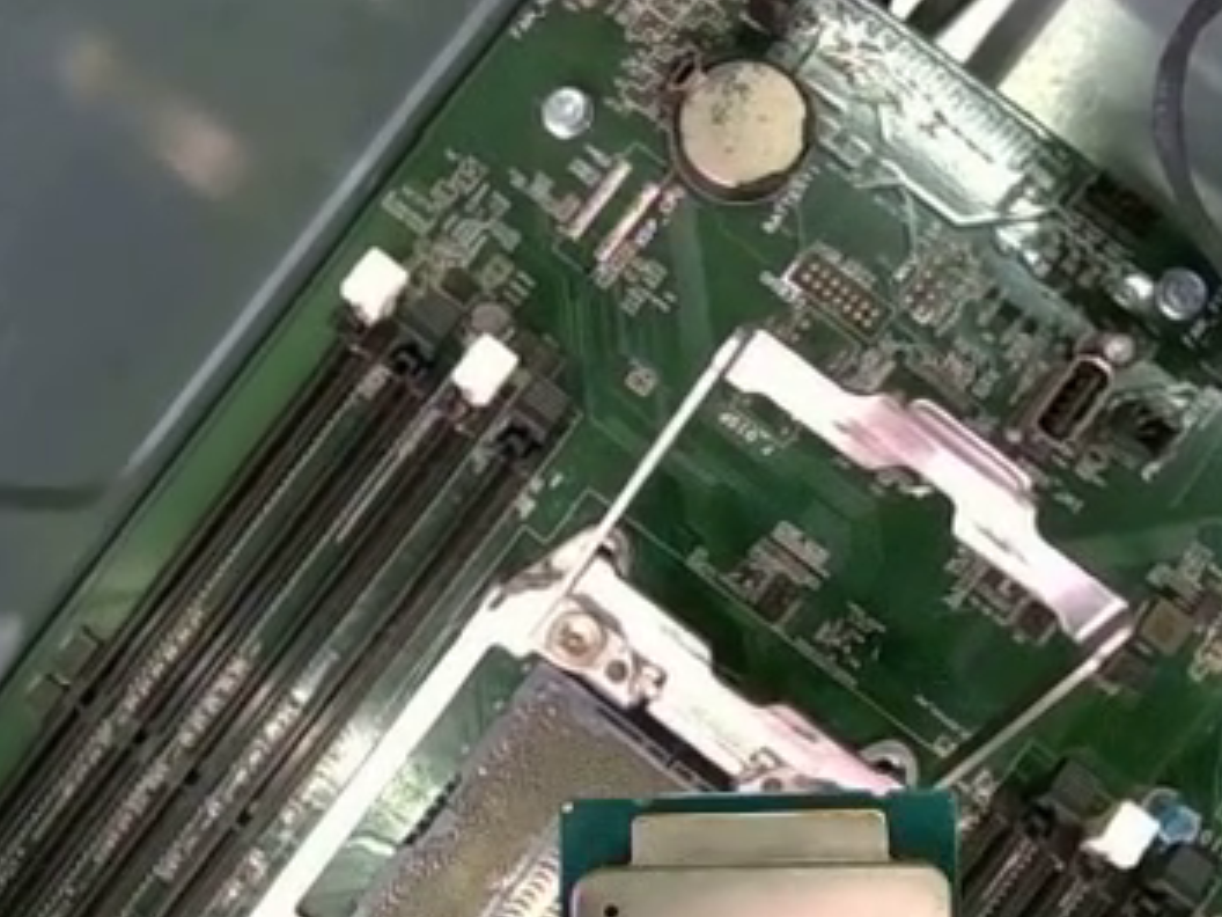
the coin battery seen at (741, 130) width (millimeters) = 22
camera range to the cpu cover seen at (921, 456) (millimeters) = 214
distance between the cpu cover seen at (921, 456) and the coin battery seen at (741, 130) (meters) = 0.058
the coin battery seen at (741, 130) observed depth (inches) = 8.3
